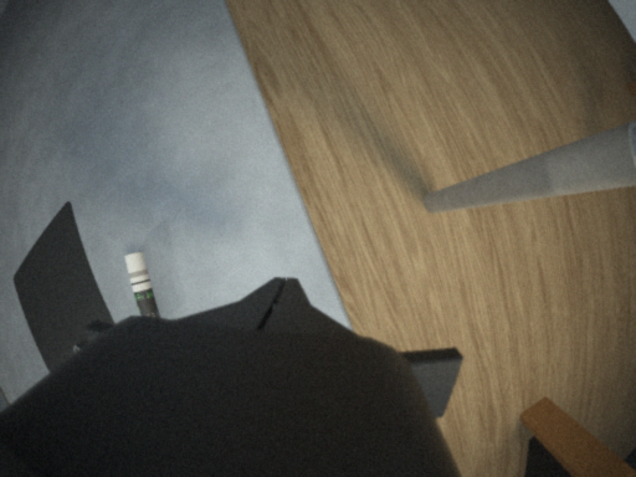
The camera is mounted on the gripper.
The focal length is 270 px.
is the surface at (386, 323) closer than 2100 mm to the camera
Yep.
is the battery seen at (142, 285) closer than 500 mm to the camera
Yep.
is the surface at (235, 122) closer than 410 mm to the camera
Yep.
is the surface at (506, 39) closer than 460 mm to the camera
Nope.
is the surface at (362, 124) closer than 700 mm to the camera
Nope.
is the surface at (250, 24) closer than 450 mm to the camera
Nope.
